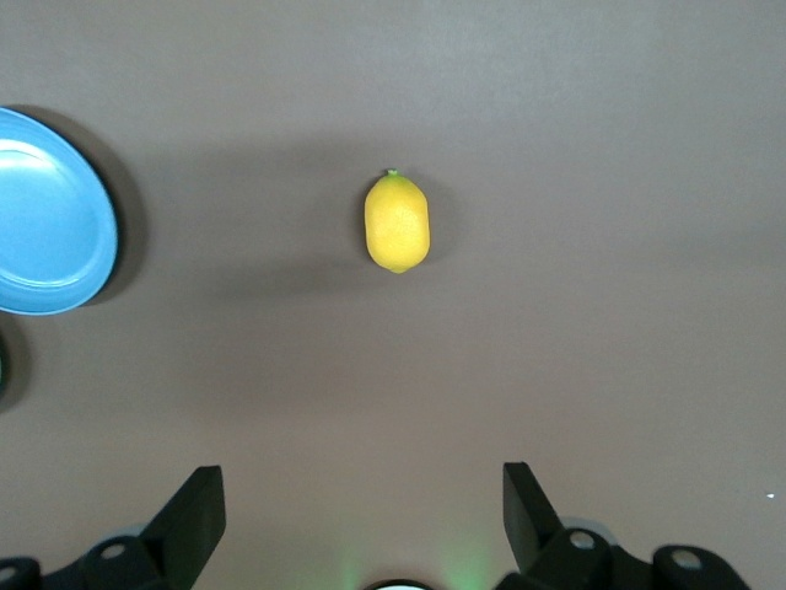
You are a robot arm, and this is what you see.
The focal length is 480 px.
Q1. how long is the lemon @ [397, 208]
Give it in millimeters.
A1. 93

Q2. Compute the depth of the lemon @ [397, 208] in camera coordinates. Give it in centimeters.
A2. 40.3

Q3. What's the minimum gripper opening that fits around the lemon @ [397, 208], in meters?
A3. 0.054

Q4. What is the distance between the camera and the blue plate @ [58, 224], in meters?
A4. 0.458

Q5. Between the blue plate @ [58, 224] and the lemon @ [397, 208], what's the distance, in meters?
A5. 0.334

